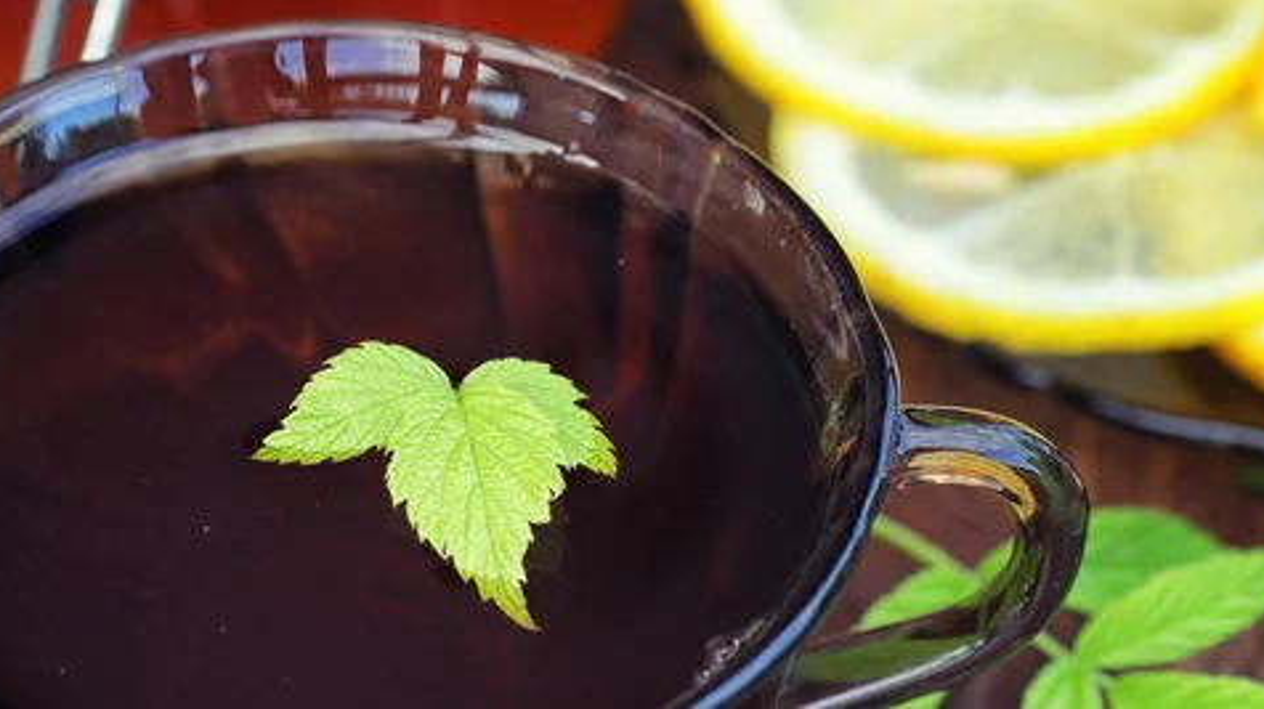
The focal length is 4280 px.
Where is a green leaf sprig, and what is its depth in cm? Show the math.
Position in the image: (452, 452)
Edge pixels: (301, 391), (609, 476)
Size in the image = sqrt((609 - 301)^2 + (476 - 391)^2) = 320 px
Actual size ≈ 2.3 cm
Distance from the camera = focal length * actual size / size in the image = 4280 * 2.3 / 320 = 30.8 cm
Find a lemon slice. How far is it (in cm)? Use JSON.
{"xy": [1116, 229], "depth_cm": 38.9}
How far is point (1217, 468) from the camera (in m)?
0.378
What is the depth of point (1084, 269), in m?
0.385
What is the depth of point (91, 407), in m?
0.308
